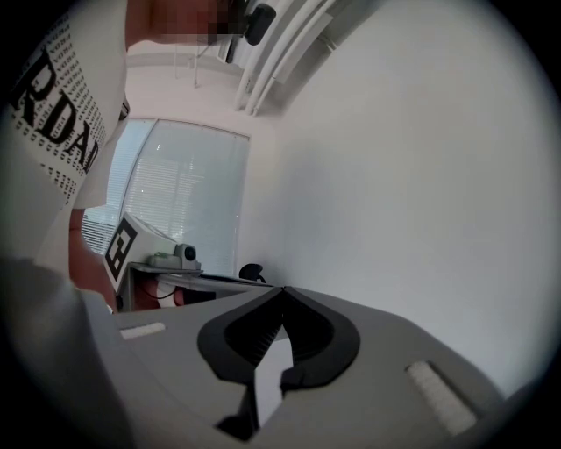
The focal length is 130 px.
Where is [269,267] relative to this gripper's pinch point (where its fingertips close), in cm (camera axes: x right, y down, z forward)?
(-11.7, 40.5, 116.2)

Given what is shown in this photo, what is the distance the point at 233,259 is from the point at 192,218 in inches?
21.11

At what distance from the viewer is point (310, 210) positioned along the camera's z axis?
0.814 m

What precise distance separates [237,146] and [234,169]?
298 mm

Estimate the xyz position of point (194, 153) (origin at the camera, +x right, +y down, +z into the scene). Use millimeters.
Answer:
(-895, -693, 1114)

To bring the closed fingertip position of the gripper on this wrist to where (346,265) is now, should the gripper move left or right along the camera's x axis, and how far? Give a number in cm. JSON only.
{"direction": "right", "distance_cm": 29.1}

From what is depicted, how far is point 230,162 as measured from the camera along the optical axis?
1.285 m

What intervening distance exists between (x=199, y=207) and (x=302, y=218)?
0.940 m

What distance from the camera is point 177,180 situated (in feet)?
3.366

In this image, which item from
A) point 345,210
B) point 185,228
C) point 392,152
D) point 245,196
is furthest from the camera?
point 245,196

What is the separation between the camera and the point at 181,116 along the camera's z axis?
105.3cm

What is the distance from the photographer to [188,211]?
1.056 meters

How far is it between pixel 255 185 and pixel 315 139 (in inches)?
31.06

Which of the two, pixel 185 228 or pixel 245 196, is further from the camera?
pixel 245 196

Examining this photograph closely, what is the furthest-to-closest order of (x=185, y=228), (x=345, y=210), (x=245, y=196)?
(x=245, y=196)
(x=185, y=228)
(x=345, y=210)

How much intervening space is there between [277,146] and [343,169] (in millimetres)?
1193

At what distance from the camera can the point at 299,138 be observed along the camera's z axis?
1.034m

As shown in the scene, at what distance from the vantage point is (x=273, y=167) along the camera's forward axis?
1.519 metres

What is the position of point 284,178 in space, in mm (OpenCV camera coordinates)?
(23, -412, 1216)

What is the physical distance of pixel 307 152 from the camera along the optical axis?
0.904 metres

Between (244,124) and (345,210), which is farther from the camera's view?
(244,124)

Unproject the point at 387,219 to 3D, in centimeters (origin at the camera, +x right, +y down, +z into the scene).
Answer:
(37.2, -0.8, 39.2)

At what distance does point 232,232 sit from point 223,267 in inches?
13.20

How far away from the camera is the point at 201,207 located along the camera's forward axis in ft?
3.649

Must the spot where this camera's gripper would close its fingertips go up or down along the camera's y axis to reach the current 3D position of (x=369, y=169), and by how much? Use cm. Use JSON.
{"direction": "up", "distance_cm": 26.8}

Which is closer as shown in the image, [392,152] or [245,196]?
[392,152]

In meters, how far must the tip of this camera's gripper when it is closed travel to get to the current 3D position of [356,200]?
0.548
